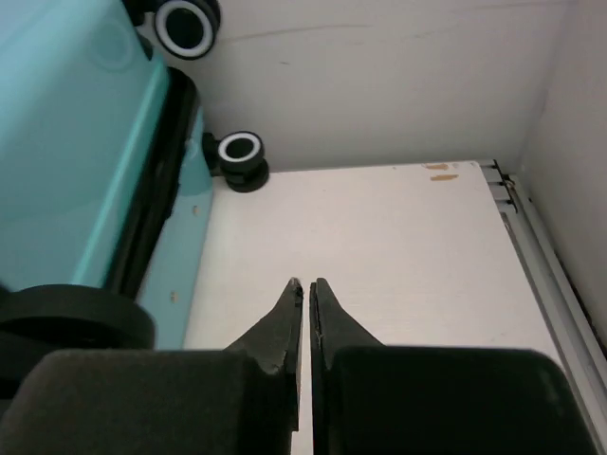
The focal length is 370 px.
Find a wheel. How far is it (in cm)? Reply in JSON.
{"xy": [186, 24], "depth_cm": 31.8}
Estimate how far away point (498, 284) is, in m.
0.326
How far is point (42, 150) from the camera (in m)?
0.197
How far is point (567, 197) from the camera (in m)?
0.361
